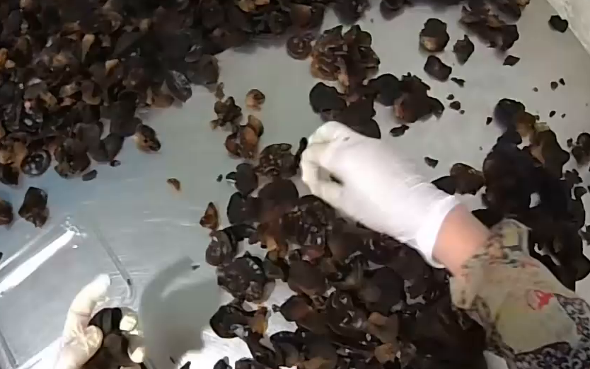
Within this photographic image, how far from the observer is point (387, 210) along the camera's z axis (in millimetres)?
319

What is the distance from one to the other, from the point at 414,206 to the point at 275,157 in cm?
17.9

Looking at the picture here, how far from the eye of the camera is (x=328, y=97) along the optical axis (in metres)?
0.481

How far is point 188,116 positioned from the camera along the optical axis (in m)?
0.489

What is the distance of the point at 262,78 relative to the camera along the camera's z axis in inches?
19.95

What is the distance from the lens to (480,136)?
1.552ft

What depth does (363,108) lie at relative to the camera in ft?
1.561

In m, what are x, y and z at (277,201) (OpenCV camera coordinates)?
(-0.017, 0.017, 0.434)

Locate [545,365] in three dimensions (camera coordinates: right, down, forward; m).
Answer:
(0.185, 0.113, 0.251)

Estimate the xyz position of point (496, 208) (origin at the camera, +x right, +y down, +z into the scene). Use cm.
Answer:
(21.9, 1.6, 43.2)

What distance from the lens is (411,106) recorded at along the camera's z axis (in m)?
0.469

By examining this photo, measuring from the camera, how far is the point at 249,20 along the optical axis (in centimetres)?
50.9

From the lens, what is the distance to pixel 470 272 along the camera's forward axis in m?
0.284
